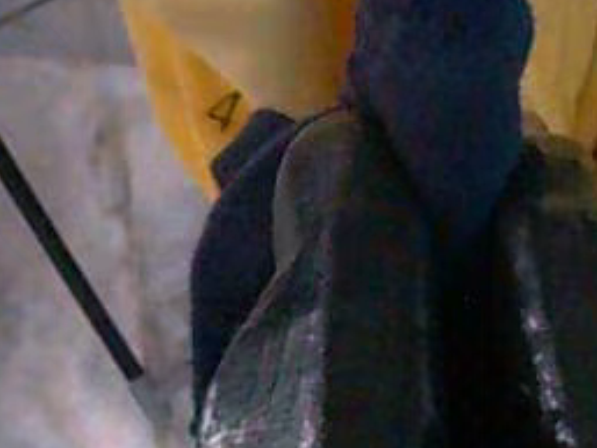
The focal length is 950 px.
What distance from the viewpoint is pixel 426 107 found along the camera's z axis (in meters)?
0.073

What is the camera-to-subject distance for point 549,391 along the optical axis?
6.1 centimetres

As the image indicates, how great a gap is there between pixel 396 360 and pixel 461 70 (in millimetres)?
24

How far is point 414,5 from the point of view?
0.243 feet

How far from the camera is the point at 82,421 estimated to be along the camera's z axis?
87.9 centimetres

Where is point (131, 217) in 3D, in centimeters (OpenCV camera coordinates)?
(-17.3, -1.0, 101.3)

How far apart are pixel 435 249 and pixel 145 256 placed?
92.2cm

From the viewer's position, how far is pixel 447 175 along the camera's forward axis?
7.4cm

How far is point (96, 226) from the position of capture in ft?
3.313

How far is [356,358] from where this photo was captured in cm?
6.1

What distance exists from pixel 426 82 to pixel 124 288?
911 millimetres

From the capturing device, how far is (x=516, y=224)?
2.78 inches

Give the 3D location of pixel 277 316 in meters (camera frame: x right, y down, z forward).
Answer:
(-0.001, 0.006, 0.067)

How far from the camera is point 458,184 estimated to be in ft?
0.243

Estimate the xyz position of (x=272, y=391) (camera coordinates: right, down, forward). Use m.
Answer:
(-0.001, 0.011, 0.063)
